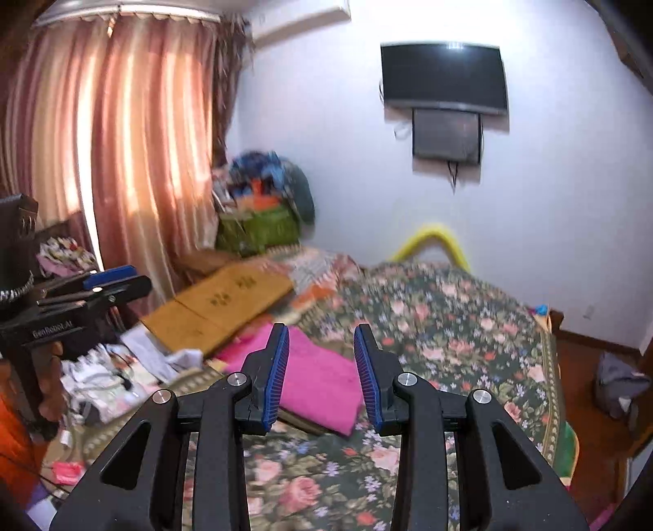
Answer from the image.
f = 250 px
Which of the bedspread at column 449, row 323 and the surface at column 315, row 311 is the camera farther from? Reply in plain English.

From the camera's viewpoint, the farther of the bedspread at column 449, row 323 and the surface at column 315, row 311 is the surface at column 315, row 311.

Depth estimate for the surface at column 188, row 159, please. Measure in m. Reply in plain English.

The surface at column 188, row 159 sits 1.517 meters from the camera.

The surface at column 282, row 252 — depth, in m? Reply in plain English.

Looking through the camera, the surface at column 282, row 252 is about 1.264 meters away.

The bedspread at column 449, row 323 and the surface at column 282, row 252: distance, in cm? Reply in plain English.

distance from the bedspread at column 449, row 323 to the surface at column 282, row 252 is roughly 88.9 centimeters

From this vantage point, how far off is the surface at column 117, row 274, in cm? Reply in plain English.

The surface at column 117, row 274 lies at roughly 18.1 centimeters from the camera.

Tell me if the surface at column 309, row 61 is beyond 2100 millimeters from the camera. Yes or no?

No

